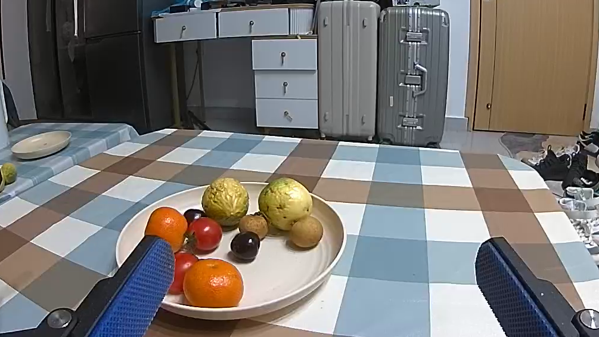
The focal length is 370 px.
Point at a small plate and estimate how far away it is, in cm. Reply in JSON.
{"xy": [41, 145], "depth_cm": 79.1}
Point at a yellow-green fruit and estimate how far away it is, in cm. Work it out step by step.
Position in the image: (223, 199)
Endpoints: (208, 186), (243, 216)
Span in pixels = √((243 − 208)² + (216 − 186)²) = 46 px
Actual span ≈ 4.3 cm
Distance from the camera = focal length × actual span ÷ span in pixels = 370 × 4.3 ÷ 46 = 34.6 cm
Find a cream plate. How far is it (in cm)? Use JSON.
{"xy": [283, 274], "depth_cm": 27.8}
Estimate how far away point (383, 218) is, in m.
0.37
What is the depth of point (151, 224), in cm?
28.0
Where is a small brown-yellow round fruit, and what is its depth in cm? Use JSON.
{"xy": [306, 231], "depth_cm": 30.6}
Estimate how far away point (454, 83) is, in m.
2.19
